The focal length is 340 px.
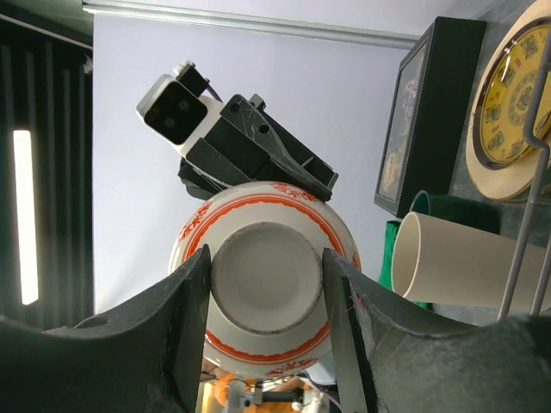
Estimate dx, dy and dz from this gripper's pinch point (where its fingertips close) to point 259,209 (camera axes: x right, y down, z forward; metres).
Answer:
(-0.005, -0.020, 0.005)

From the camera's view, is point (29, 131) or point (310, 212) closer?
point (310, 212)

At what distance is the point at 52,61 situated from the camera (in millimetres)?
2139

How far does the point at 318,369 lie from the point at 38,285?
2.464 metres

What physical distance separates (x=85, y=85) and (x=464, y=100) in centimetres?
258.7

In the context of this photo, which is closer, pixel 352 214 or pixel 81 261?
pixel 352 214

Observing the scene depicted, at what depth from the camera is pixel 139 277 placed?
1125 millimetres

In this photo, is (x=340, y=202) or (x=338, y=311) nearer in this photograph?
(x=338, y=311)

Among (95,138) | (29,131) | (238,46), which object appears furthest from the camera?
(29,131)

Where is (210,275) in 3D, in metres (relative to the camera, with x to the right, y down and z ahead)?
(-0.025, 0.027, 0.133)

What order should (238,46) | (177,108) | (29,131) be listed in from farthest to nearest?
(29,131)
(238,46)
(177,108)

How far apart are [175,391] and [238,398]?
1309 mm

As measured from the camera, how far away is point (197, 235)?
162 mm

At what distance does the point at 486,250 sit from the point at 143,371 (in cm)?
31.4

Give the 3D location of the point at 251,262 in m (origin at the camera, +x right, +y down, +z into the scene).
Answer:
(-0.009, 0.024, 0.143)

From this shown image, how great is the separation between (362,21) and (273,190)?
30.74 inches

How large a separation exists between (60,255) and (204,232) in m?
2.860

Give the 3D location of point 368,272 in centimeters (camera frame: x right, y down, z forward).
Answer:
(28.6, 19.6, 101.3)

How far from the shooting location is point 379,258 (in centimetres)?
99.6

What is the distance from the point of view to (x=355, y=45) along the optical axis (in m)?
0.865

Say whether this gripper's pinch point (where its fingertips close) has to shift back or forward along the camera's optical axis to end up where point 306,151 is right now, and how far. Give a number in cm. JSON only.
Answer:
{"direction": "forward", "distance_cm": 10.8}

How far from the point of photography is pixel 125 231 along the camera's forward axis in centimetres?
109.0

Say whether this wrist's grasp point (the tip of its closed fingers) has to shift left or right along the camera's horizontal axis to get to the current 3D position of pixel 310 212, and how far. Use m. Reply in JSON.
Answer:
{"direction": "right", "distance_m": 0.019}

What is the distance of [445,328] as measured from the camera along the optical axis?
0.061 metres

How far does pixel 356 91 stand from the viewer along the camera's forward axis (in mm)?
892

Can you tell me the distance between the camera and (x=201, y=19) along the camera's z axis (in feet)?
2.888

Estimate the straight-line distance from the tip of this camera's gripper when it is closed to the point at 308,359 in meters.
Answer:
0.056
